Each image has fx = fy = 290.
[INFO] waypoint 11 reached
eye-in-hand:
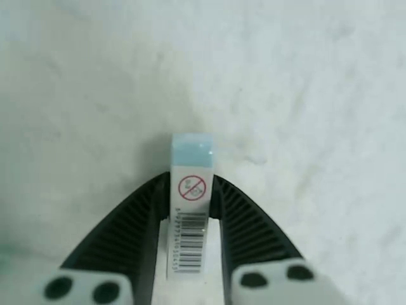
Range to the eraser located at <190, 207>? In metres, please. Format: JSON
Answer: {"answer_m": 0.120}
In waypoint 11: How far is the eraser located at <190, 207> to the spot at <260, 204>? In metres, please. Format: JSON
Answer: {"answer_m": 0.043}
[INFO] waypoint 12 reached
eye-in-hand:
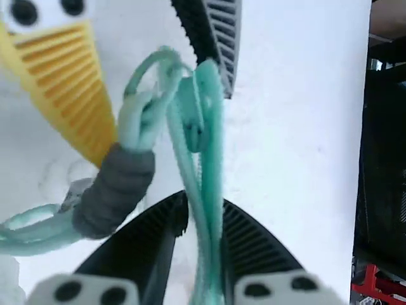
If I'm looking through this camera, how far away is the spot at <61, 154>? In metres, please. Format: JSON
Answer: {"answer_m": 0.253}
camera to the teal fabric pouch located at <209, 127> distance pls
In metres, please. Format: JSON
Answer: {"answer_m": 0.121}
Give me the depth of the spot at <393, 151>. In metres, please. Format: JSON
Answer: {"answer_m": 0.559}
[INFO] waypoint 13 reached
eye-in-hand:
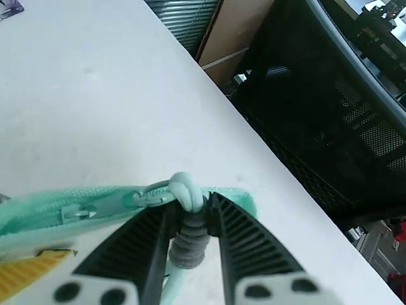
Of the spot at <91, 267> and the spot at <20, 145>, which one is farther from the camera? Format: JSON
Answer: {"answer": "spot at <20, 145>"}
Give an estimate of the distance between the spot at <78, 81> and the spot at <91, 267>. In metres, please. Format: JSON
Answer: {"answer_m": 0.378}
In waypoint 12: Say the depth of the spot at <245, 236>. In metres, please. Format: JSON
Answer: {"answer_m": 0.103}
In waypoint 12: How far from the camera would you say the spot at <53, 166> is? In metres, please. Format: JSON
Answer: {"answer_m": 0.251}
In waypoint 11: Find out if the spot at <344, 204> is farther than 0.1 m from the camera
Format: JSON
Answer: {"answer": true}
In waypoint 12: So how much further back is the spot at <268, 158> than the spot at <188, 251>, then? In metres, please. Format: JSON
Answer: {"answer_m": 0.056}
